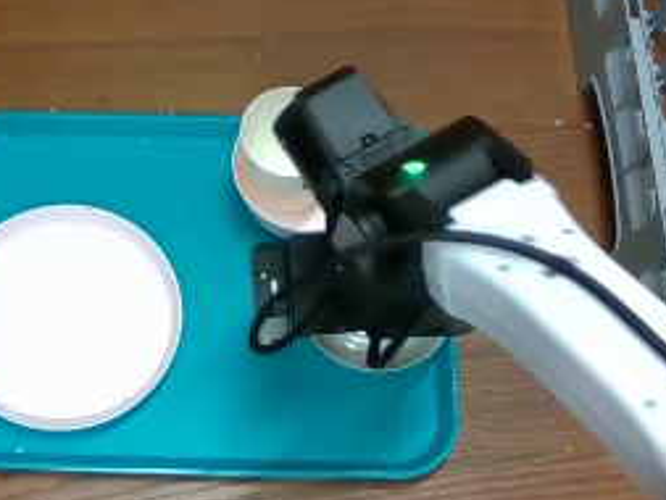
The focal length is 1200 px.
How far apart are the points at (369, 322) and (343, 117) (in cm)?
14.9
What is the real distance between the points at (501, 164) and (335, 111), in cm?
10.9
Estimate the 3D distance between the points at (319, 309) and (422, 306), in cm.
6.5
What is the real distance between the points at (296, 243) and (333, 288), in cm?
3.8
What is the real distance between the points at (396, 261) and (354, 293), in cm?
11.8
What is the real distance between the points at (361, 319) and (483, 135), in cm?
18.3
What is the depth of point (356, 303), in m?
0.717
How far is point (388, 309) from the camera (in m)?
0.705
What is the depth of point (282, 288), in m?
0.768
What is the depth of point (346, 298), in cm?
72.5
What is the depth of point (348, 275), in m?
0.704
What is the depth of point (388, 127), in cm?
64.4
